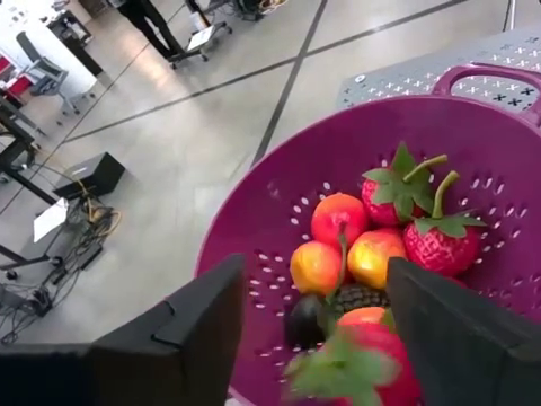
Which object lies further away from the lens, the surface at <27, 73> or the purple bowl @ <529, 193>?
the surface at <27, 73>
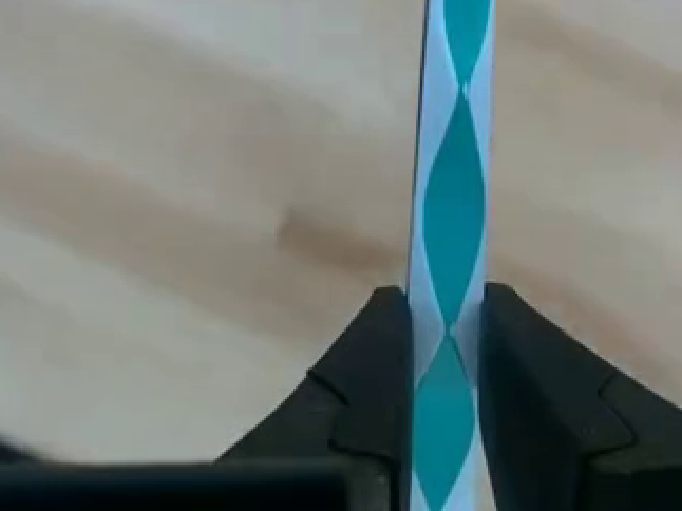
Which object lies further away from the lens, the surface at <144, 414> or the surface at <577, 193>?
the surface at <144, 414>
